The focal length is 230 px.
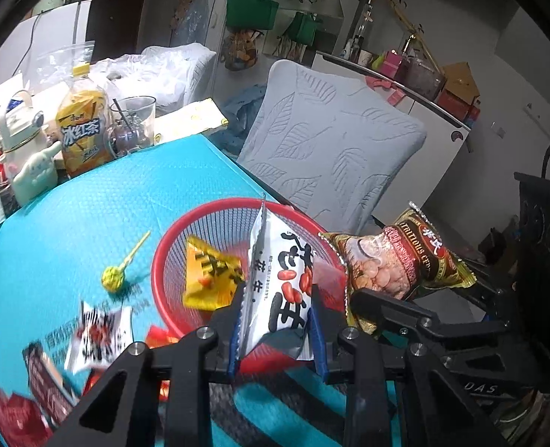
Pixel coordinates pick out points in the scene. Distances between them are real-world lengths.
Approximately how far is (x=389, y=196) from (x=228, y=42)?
1777mm

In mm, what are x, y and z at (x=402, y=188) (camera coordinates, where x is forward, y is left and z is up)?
(1400, -877, 247)

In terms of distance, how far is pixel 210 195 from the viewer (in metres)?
0.319

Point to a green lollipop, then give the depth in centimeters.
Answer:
(114, 277), 18.2 centimeters

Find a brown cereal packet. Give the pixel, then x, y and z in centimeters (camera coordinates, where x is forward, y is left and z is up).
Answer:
[396,266], at (12.1, -7.2, -2.5)

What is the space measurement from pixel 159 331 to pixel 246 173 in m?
0.290

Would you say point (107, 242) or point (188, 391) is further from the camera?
point (107, 242)

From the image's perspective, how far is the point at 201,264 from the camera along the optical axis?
0.642 feet

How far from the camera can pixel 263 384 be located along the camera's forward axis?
0.170 m

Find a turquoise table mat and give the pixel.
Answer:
[90,217]

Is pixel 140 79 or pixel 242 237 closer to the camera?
pixel 242 237

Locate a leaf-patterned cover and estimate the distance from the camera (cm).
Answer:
[333, 146], 53.5 cm

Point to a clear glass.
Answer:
(135, 124)

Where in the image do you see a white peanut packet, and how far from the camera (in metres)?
(280, 273), 0.100 metres

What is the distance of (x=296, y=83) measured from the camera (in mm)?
539

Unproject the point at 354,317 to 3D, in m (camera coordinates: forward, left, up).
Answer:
(0.127, -0.049, -0.057)

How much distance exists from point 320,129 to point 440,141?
42.66 inches

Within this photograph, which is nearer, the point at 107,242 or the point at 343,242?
the point at 343,242

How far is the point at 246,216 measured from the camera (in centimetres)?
25.7

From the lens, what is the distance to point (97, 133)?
0.853 ft

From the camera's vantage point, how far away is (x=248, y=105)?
1484 mm

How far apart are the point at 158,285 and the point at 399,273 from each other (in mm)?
170

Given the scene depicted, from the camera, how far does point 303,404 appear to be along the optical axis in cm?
16.1
